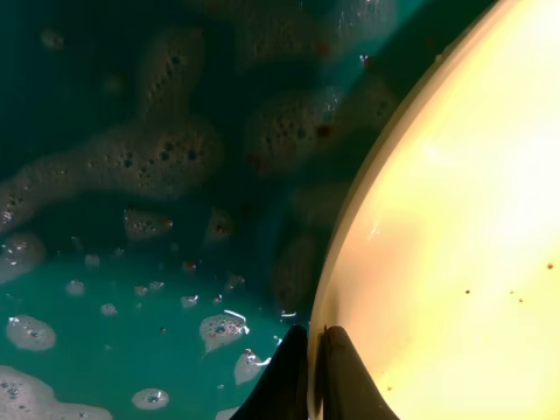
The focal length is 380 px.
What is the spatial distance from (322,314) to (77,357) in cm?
6.4

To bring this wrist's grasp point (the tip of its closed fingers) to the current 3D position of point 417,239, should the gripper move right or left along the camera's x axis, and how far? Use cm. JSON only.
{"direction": "right", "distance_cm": 2.5}

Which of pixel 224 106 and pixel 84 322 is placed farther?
pixel 84 322

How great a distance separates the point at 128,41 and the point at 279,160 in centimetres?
3.4

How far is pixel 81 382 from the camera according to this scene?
0.10 metres

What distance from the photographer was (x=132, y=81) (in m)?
0.07

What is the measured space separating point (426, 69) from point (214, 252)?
5.9cm

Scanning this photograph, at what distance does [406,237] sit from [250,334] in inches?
1.88

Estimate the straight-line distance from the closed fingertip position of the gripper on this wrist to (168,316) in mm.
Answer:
36

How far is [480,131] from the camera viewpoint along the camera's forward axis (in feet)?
0.25

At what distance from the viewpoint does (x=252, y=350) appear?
104 mm

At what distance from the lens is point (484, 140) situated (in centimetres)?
7.8

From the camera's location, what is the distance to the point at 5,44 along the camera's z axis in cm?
6.7

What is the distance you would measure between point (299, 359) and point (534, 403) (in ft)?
0.34

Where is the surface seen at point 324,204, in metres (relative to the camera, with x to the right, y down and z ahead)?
(0.010, -0.001, 0.083)

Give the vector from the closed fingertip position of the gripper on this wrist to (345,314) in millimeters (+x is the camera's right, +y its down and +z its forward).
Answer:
(9, -7, 0)

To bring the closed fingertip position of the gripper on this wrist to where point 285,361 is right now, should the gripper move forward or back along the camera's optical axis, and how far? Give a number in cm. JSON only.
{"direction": "back", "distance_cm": 2.2}

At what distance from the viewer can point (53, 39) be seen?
66mm

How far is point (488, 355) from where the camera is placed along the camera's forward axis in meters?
0.11

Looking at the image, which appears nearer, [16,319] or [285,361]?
[285,361]

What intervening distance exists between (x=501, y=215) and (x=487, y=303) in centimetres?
2.8

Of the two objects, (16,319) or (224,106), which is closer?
(224,106)

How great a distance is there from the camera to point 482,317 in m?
0.10

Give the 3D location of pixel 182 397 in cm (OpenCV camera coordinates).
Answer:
(-2.8, 5.4, 11.1)

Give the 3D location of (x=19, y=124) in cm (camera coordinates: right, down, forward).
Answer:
(-4.7, -1.6, 7.3)
